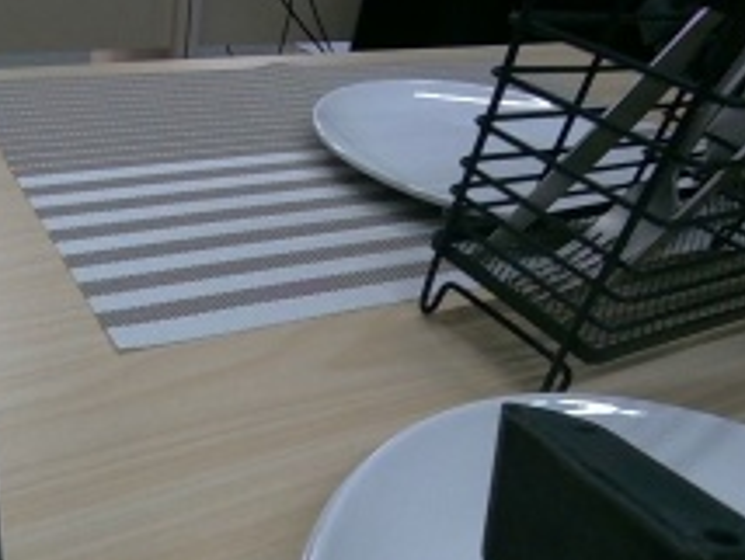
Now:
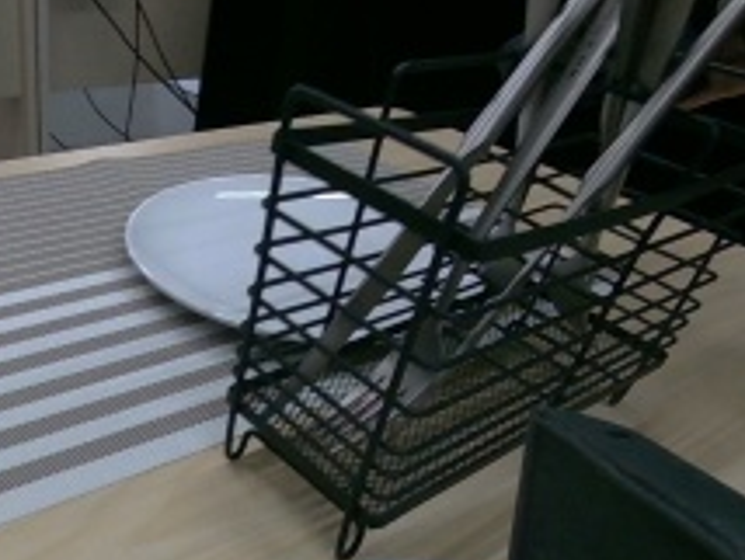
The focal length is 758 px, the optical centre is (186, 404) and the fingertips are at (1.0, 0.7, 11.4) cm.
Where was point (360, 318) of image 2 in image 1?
[579, 174]
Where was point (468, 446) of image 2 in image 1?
[692, 315]
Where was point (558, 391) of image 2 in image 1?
out of view
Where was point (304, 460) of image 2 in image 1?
[519, 299]
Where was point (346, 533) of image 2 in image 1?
[555, 373]
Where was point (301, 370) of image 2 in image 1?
[513, 225]
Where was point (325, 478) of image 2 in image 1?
[543, 314]
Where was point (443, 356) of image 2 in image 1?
[680, 207]
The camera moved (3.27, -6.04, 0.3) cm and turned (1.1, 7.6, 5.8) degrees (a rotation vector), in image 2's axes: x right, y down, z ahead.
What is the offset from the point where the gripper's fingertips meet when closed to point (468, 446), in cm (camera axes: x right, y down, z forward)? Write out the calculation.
Match in image 1: (692, 315)
Lens distortion: small
Without the rotation = (692, 315) rotated by (-1.1, -7.6, -5.8) degrees = (547, 294)
Parallax in y = 294 - 446 = -152 px
Pixels from centre = 294 - 404 = -110 px
Depth = (focal length * move down - pixels from centre * move ahead) / parallax = (758 * (-6.04) - (-110) * 0.3) / (-152) = (-4578.32 - (-33)) / (-152) = -4545.32 / (-152) = 29.9 cm
Right of the camera = (x - centre x) * depth / focal length = (468 - 186) * 29.9 / 758 = 11.1 cm
Down from the camera = (y - centre y) * depth / focal length = (446 - 404) * 29.9 / 758 = 1.7 cm
From the fingertips = (right, down, depth) - fingertips = (11.1, 1.7, 29.9) - (1.0, 0.7, 11.4) = (10.1, 1.0, 18.5) cm
Between the fingers? no
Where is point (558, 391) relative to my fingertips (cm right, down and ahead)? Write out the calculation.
Match in image 1: out of view, so can't triangulate
Estimated depth ~ 32.7 cm
Right of the camera ~ 16.2 cm
Down from the camera ~ -0.6 cm
From the fingertips = (right, down, depth) - fingertips = (16.2, -0.6, 32.7) - (1.0, 0.7, 11.4) = (15.2, -1.3, 21.3) cm
Between the fingers? no
